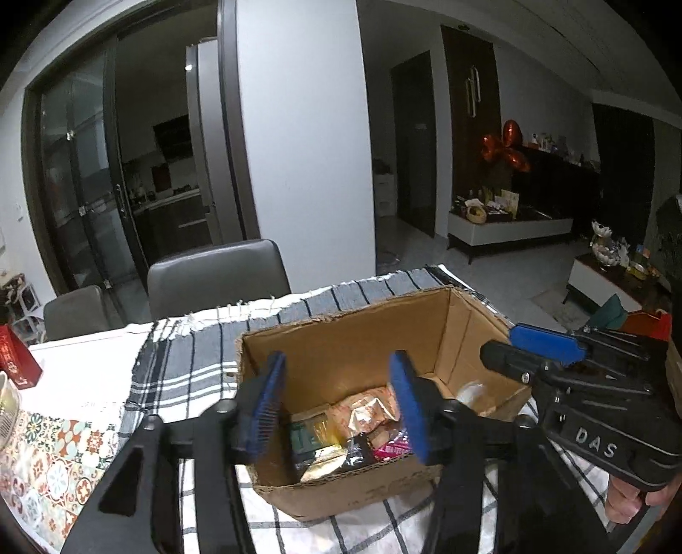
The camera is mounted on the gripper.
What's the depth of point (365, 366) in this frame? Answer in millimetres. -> 293 mm
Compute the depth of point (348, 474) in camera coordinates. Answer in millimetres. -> 119 mm
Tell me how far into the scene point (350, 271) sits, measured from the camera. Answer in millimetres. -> 1481 mm
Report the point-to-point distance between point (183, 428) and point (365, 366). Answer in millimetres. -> 243 mm
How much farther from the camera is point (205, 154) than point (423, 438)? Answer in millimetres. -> 1099 mm
